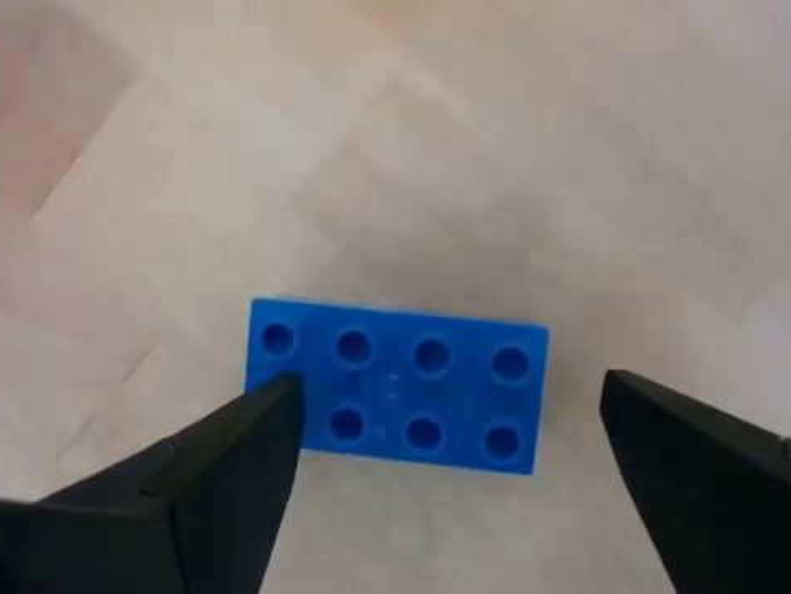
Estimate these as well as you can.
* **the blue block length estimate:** 6 centimetres
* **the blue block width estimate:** 3 centimetres
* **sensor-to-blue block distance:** 11 centimetres
